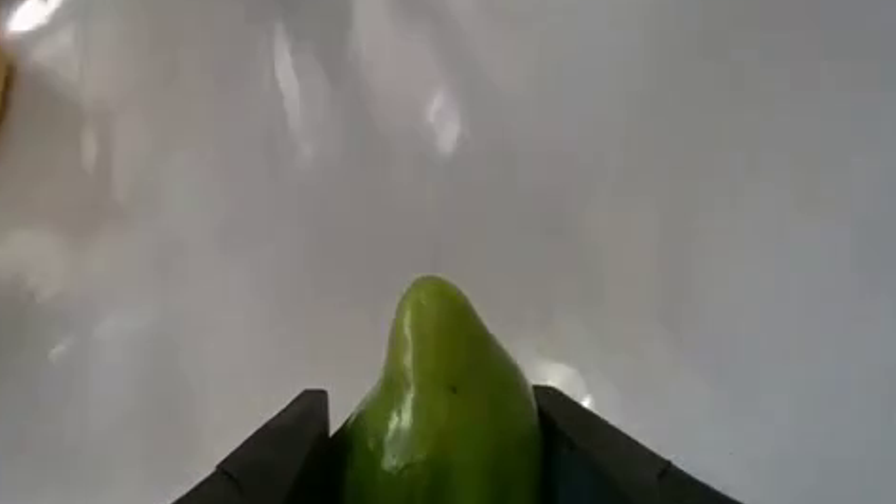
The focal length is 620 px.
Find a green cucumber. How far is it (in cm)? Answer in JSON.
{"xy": [436, 465], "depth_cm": 7.7}
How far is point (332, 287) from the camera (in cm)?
21.2
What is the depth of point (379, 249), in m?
0.21
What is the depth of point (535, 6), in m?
0.24
